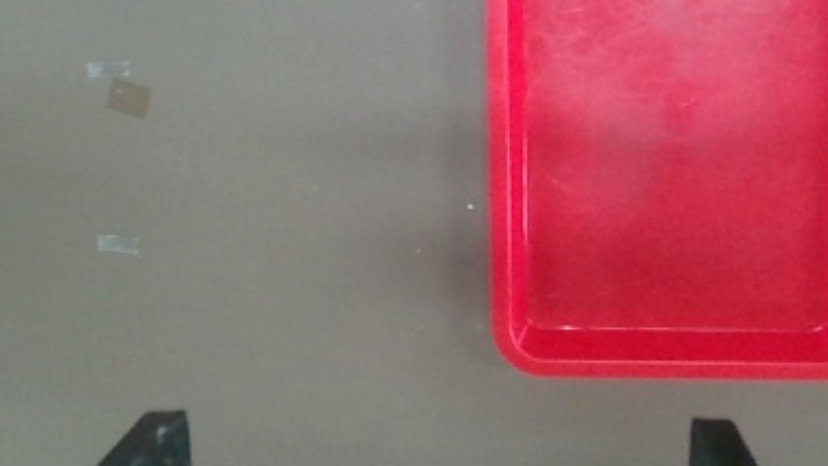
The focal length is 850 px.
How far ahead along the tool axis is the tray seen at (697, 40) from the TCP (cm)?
42.0

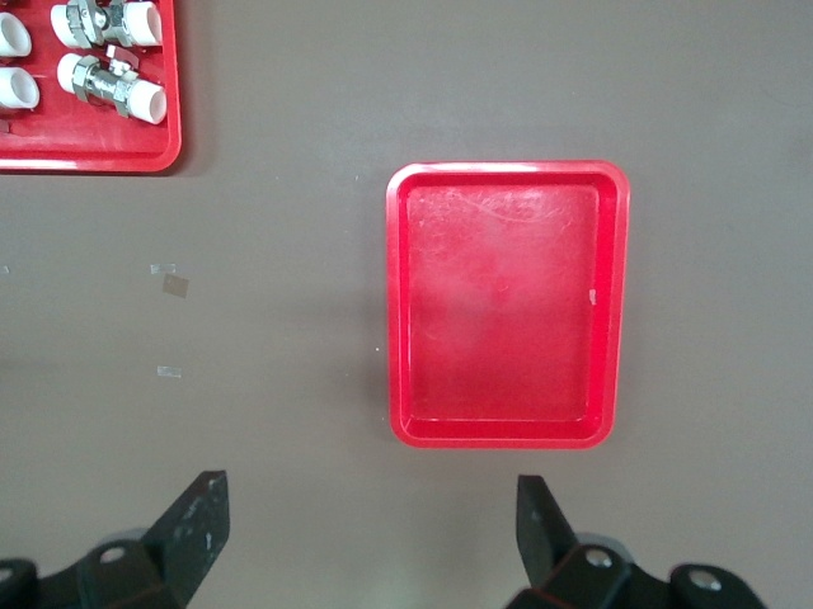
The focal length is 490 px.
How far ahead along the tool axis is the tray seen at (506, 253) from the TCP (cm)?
41.7

